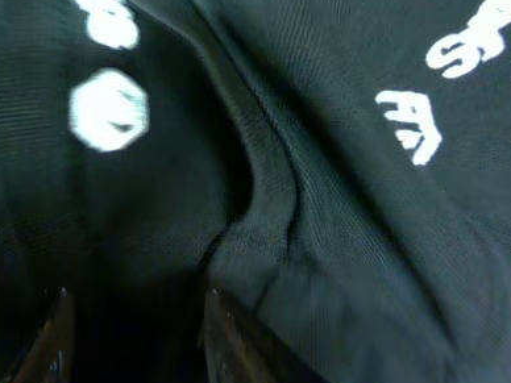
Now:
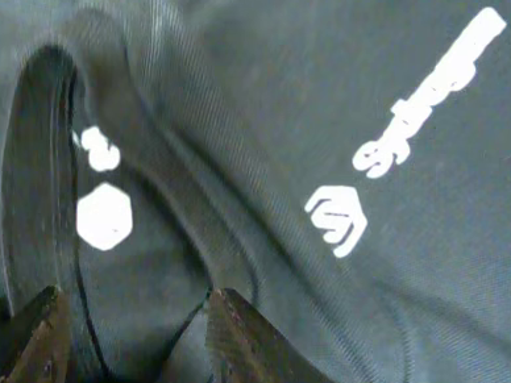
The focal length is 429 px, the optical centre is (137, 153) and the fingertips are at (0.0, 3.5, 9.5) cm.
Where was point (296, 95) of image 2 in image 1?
out of view
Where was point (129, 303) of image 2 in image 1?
[144, 211]
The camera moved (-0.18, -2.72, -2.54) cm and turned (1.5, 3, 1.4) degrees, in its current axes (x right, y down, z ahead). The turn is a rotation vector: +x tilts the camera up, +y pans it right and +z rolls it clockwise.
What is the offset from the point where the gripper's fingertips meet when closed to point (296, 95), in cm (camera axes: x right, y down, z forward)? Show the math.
Same point in image 1: out of view, so can't triangulate
Depth by eye ~ 14.4 cm
Right of the camera = (x - centre x) * depth / focal length = (296 - 137) * 14.4 / 429 = 5.3 cm
Down from the camera = (y - centre y) * depth / focal length = (95 - 153) * 14.4 / 429 = -1.9 cm
From the fingertips = (right, down, depth) - fingertips = (5.3, -1.9, 14.4) - (0.0, 3.5, 9.5) = (5.3, -5.4, 4.9) cm
Between the fingers? no
